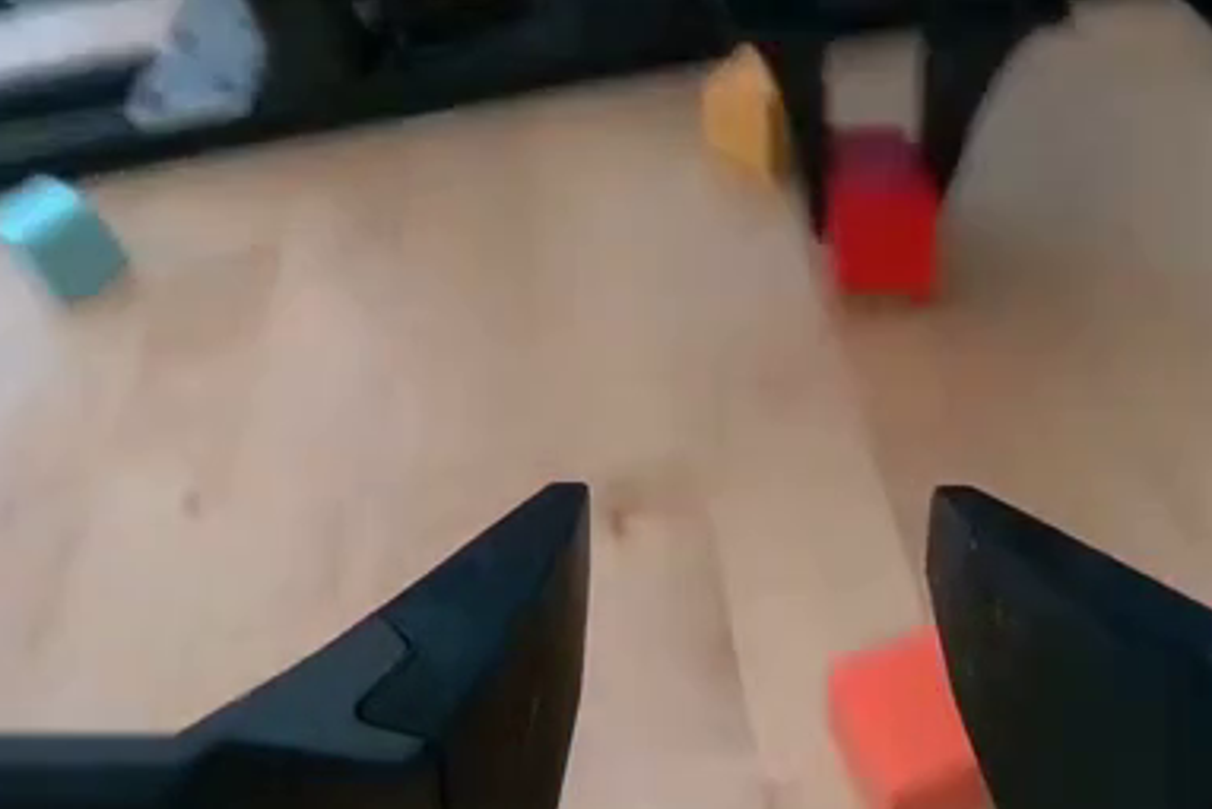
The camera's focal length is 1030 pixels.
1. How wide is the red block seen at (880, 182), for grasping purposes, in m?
approx. 0.032 metres
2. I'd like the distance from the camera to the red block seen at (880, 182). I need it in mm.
approx. 308 millimetres
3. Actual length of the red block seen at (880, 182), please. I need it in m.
approx. 0.052 metres
